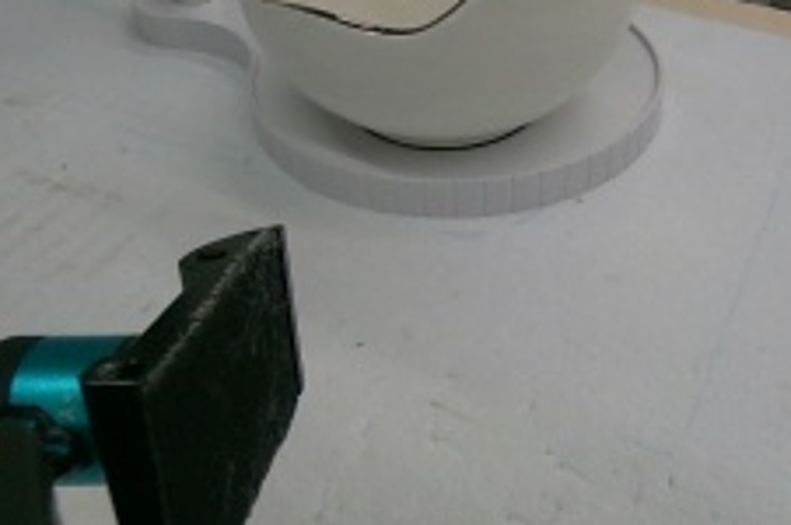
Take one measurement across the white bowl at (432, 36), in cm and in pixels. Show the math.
Real span ~ 11.7 cm
Opposite edges: (250, 21), (628, 21)
Apparent span = 628 - 250 = 378 px
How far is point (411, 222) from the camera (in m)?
0.26
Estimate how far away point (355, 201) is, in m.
0.27
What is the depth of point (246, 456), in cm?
9.1
